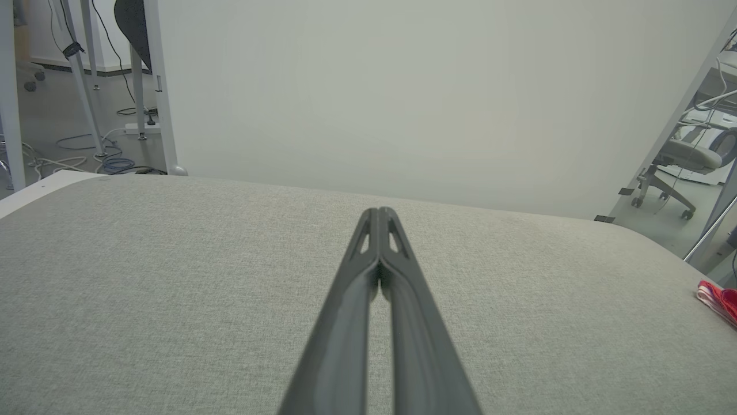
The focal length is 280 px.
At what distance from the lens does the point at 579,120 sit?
25.79 inches

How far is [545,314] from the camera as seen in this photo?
29.8 cm

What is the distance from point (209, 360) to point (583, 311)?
37.9 centimetres

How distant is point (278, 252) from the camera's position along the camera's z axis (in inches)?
12.27

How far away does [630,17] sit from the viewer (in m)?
0.548

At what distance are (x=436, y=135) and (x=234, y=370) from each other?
1.984 feet

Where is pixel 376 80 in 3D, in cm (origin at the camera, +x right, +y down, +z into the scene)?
(1.8, -25.5, 61.1)

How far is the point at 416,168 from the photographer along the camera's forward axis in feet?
2.342

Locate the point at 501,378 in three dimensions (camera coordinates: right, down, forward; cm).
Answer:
(11.1, 15.1, 22.8)

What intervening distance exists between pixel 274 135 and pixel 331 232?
1.335 ft

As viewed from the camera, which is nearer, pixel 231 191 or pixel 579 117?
pixel 231 191

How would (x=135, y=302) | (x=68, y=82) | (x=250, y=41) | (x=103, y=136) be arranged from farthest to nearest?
(x=68, y=82) > (x=103, y=136) > (x=250, y=41) > (x=135, y=302)

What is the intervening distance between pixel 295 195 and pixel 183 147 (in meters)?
0.436

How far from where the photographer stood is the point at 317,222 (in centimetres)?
37.7

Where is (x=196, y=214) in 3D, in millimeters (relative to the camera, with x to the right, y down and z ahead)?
(-217, 21, 352)

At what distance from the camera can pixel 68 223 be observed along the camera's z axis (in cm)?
30.7

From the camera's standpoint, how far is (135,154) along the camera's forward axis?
126.8 cm

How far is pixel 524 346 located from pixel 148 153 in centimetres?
161.8

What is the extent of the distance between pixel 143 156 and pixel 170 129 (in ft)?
2.683

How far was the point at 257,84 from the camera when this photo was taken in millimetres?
612

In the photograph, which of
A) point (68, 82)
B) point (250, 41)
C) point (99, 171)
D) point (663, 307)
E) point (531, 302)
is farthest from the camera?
point (68, 82)

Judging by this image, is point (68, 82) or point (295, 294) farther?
point (68, 82)

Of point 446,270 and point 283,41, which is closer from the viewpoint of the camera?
point 446,270
